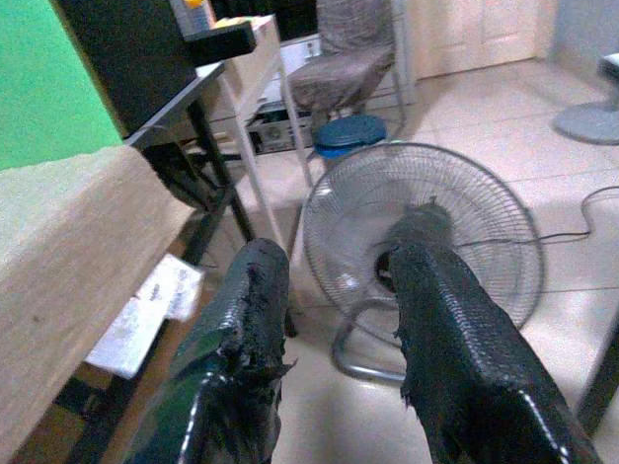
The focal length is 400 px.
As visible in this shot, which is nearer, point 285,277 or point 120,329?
point 285,277

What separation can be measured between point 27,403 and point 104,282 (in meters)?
0.11

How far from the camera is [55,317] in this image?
311mm

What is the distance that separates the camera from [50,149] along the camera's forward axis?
46.2 centimetres

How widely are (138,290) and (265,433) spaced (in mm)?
364

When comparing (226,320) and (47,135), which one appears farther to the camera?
(47,135)

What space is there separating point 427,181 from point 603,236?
0.66 metres

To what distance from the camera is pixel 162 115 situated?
0.51 metres

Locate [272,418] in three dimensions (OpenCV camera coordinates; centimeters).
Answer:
(-0.7, 3.4, 7.3)

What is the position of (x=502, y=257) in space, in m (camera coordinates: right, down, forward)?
(0.305, 0.040, 0.625)

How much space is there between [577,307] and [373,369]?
468mm

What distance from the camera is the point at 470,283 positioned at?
0.244 ft

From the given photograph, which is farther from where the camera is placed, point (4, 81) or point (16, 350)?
point (4, 81)

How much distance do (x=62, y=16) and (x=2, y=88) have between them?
121 millimetres

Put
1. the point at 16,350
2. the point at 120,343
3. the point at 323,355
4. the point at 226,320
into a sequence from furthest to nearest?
the point at 323,355
the point at 120,343
the point at 16,350
the point at 226,320

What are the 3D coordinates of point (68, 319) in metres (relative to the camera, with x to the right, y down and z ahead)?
(-0.193, 0.070, 0.321)

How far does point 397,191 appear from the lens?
695mm

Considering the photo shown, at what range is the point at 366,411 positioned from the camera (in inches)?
32.73

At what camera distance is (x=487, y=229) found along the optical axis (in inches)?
24.42

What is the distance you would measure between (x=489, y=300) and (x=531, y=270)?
0.60 metres

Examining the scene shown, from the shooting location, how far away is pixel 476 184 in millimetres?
605

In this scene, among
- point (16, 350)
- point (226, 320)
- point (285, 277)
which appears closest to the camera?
point (226, 320)

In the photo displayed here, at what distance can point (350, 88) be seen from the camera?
1.36 meters
